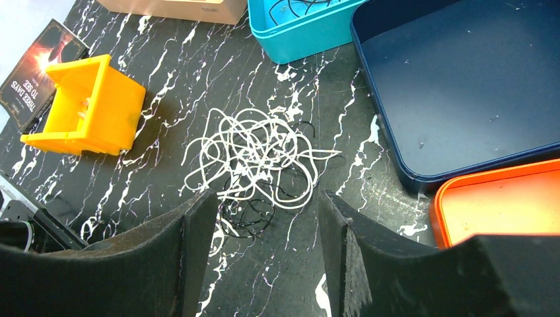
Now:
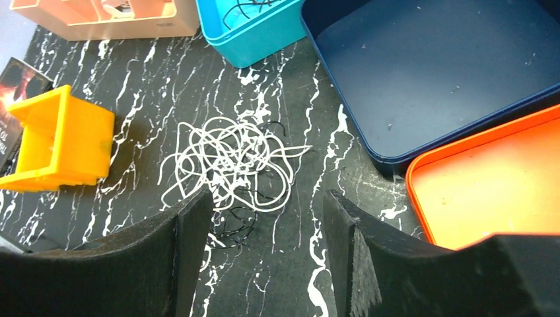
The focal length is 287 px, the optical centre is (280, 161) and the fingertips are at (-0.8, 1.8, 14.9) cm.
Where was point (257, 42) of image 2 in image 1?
[301, 41]
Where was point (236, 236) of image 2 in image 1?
[252, 228]
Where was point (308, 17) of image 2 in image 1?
[358, 24]
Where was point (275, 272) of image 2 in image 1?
[285, 269]
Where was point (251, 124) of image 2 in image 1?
[282, 120]
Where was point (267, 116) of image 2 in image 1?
[298, 115]
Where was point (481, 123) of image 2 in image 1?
[516, 158]
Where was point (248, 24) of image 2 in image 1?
[296, 22]
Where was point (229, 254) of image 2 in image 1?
[241, 244]
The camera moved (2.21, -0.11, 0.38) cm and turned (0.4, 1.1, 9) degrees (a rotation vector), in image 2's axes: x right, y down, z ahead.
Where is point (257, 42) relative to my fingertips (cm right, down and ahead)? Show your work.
Match in image 1: (301, 41)
Lens distortion: small
With the camera's turn undone = (301, 41) rotated by (-0.4, -1.1, -9) degrees = (277, 42)
Parallax in x = 277 - 257 = 20 px
Pixels from centre = 277 - 280 = -3 px
Depth = (focal length * move right - pixels from centre * move ahead) / parallax = (287 * 2.21 - (-3) * 0.38) / 20 = (634.27 - (-1.14)) / 20 = 635.41 / 20 = 31.8 cm
Right of the camera = (x - centre x) * depth / focal length = (257 - 280) * 31.8 / 287 = -2.5 cm
Down from the camera = (y - centre y) * depth / focal length = (42 - 161) * 31.8 / 287 = -13.2 cm
From the fingertips = (right, down, depth) - fingertips = (-2.5, -13.2, 31.8) - (-0.8, 1.8, 14.9) = (-1.7, -15.0, 16.9) cm
Between the fingers? no
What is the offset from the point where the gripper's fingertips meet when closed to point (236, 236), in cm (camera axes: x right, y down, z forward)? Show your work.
Match in image 1: (252, 228)
Lens distortion: small
With the camera's turn undone = (252, 228) rotated by (-0.4, -1.1, -9) degrees = (257, 234)
Parallax in x = 257 - 236 = 21 px
Pixels from centre = 257 - 280 = -23 px
Depth = (focal length * move right - pixels from centre * move ahead) / parallax = (287 * 2.21 - (-23) * 0.38) / 21 = (634.27 - (-8.74)) / 21 = 643.01 / 21 = 30.6 cm
Right of the camera = (x - centre x) * depth / focal length = (236 - 280) * 30.6 / 287 = -4.7 cm
Down from the camera = (y - centre y) * depth / focal length = (236 - 161) * 30.6 / 287 = 8.0 cm
From the fingertips = (right, down, depth) - fingertips = (-4.7, 8.0, 30.6) - (-0.8, 1.8, 14.9) = (-3.9, 6.2, 15.7) cm
Between the fingers? no
